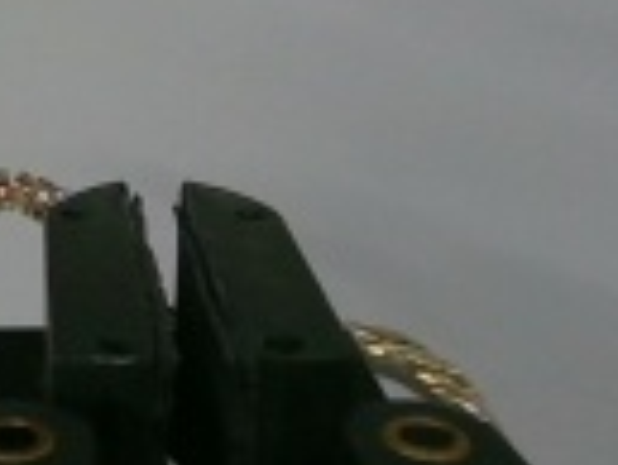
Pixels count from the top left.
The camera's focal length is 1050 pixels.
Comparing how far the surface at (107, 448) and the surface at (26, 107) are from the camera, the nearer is the surface at (107, 448).
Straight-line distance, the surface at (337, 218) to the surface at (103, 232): 77 millimeters.
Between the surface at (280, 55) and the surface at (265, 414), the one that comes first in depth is the surface at (265, 414).
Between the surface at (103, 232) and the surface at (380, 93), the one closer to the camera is the surface at (103, 232).
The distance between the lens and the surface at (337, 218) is 167 millimeters.
